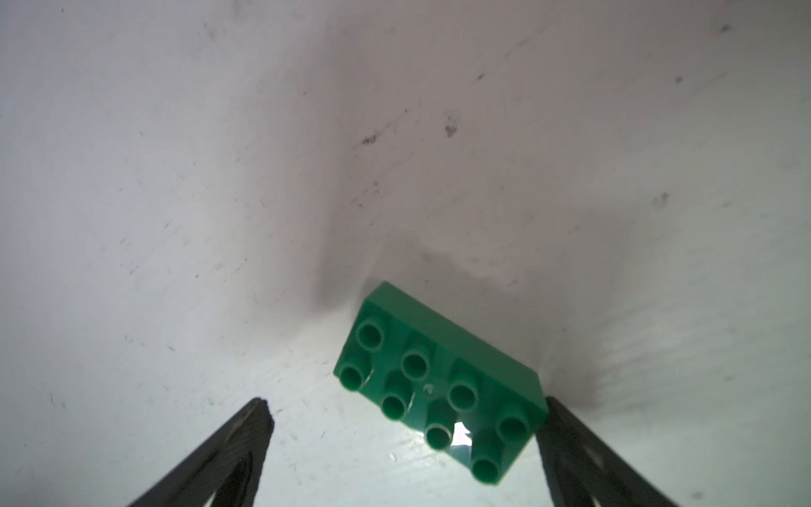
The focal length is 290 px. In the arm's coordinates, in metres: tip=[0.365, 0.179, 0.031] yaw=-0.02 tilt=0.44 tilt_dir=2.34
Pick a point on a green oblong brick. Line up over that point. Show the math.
Green oblong brick: pixel (438, 391)
Where the gripper would land: (405, 412)
Error right in the image ≈ 0.011 m
Error up in the image ≈ 0.008 m
Image right, in the arm's axes = (cos(yaw), sin(yaw)) = (cos(-0.02), sin(-0.02)) = (1.000, -0.020)
Image up, in the arm's axes = (-sin(yaw), cos(yaw)) = (0.020, 1.000)
Move = error right × image right + error up × image up = 0.011 × (1.000, -0.020) + 0.008 × (0.020, 1.000) = (0.011, 0.008) m
Target = tip + move = (0.365, 0.179) + (0.011, 0.008) = (0.376, 0.187) m
Distance to move = √(0.011² + 0.008²) = 0.014 m
Lined up already (within 0.02 m)? 0.014 < 0.02, so yes
